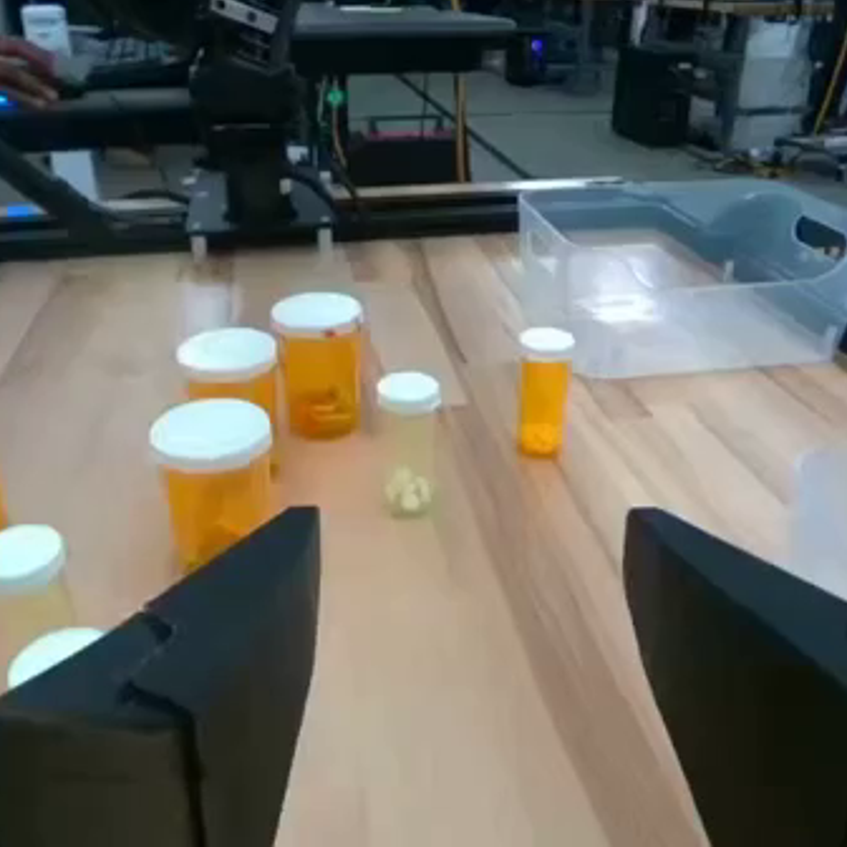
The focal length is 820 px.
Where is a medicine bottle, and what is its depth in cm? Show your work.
Pixel: (318, 318)
Endpoints: (317, 293), (317, 437)
Apparent span = 437 − 293 = 144 px
Actual span ≈ 7.6 cm
Distance = focal length × actual span / apparent span = 820 × 7.6 / 144 = 43.3 cm
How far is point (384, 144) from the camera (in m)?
2.882
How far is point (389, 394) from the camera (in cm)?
35.1
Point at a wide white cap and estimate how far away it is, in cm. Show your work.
Pixel: (223, 356)
Endpoints: (177, 355), (276, 355)
Apparent span = 276 − 177 = 99 px
Actual span ≈ 4.4 cm
Distance = focal length × actual span / apparent span = 820 × 4.4 / 99 = 36.4 cm
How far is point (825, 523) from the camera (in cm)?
34.1
